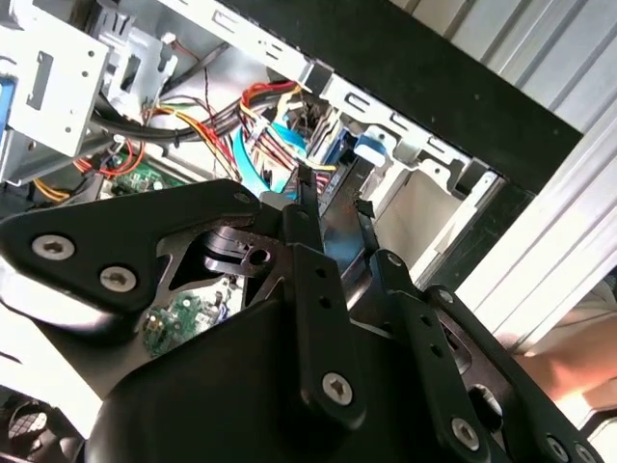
Please tell me the depth of the spot at pixel (182, 33) as seen from the camera. (in m) Return JSON.
=> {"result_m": 0.317}
Determine whether the spot at pixel (53, 443) or the spot at pixel (448, 398) is closer to the camera. Return JSON.
=> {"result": "spot at pixel (448, 398)"}
If you measured from the camera, would the spot at pixel (198, 207) or the spot at pixel (601, 196) be closer? Return JSON.
=> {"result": "spot at pixel (198, 207)"}
The spot at pixel (354, 93) farther than the spot at pixel (232, 349) by? (in m) Return JSON.
=> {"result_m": 0.109}
